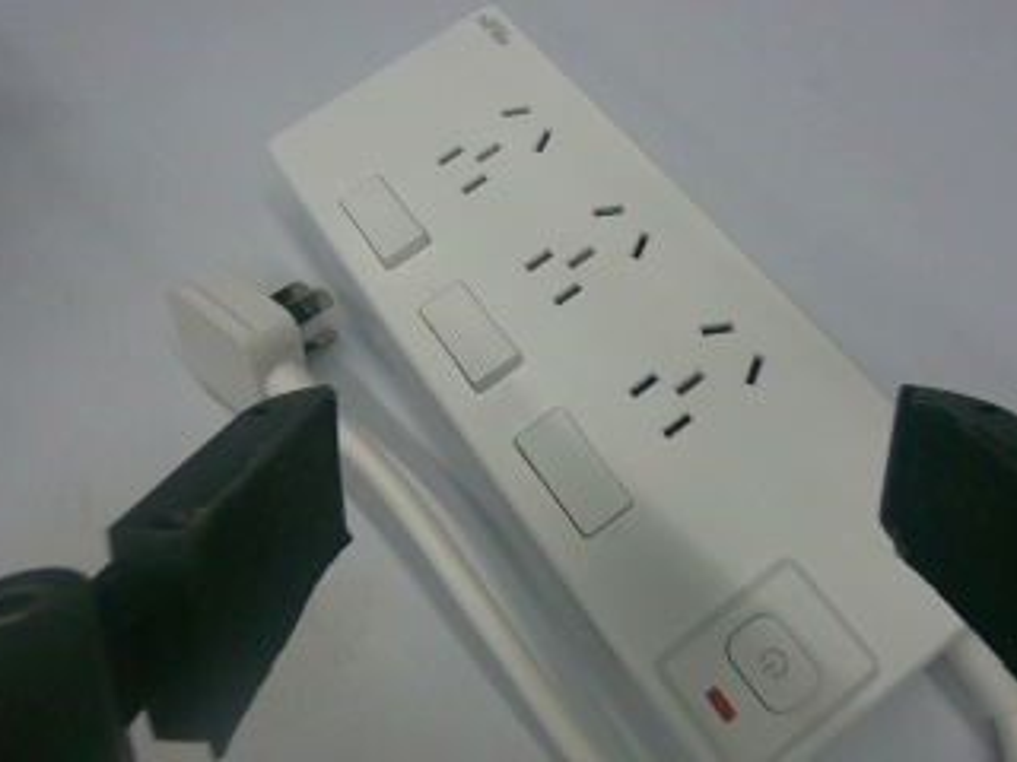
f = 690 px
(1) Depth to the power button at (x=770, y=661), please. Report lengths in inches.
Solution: 5.5in
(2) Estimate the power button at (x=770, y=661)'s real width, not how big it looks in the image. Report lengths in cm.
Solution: 1.2cm
